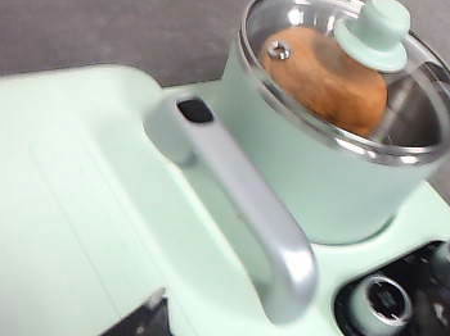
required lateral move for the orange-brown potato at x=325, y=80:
right
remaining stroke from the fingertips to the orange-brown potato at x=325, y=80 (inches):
10.2
